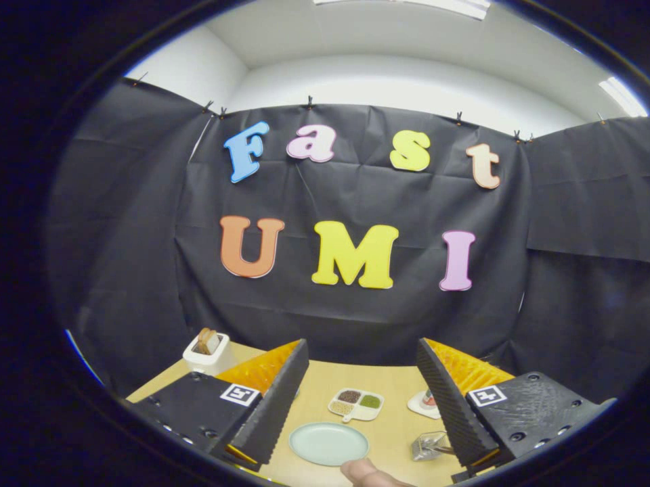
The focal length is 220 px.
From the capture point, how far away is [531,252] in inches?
26.55

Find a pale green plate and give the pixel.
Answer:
(328, 443)

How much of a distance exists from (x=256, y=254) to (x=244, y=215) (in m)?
0.208

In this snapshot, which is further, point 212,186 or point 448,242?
point 212,186

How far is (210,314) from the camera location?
36.46 inches

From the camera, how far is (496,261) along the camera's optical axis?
2.493 ft

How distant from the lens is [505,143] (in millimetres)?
741

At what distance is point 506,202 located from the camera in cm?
74.9

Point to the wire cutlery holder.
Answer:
(429, 446)

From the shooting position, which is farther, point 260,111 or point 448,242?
point 260,111

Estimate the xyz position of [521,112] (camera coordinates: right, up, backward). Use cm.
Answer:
(120.7, 105.3, -69.6)

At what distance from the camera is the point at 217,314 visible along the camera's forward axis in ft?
3.023

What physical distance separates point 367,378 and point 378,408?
201 millimetres

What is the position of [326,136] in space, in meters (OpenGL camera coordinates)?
(-0.021, 0.560, -0.894)

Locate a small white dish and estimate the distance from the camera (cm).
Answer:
[424,403], 43.3 cm

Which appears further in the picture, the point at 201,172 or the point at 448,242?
the point at 201,172

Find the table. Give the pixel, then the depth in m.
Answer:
[351, 379], 0.665 m

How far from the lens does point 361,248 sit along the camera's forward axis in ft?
2.887

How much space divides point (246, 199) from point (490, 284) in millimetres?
1192

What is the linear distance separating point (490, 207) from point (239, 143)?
4.167ft

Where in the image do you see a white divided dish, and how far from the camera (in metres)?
(356, 404), 0.492 metres

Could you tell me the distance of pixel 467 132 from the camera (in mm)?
808
